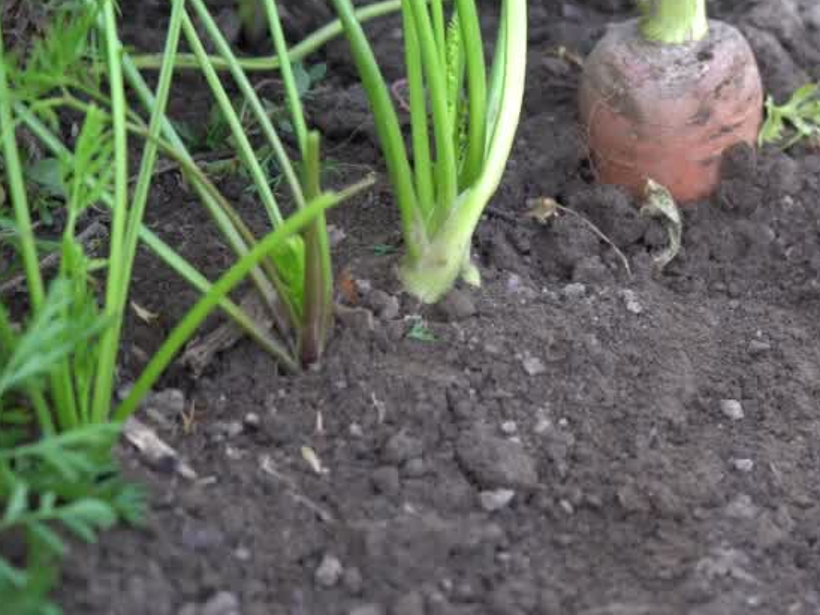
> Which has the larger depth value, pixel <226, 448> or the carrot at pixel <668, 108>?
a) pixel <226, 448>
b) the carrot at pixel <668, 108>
b
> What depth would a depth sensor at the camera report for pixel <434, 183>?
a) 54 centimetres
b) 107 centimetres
a
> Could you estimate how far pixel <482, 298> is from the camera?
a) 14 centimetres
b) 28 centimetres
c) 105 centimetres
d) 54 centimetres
d
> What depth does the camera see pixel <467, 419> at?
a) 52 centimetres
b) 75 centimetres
a
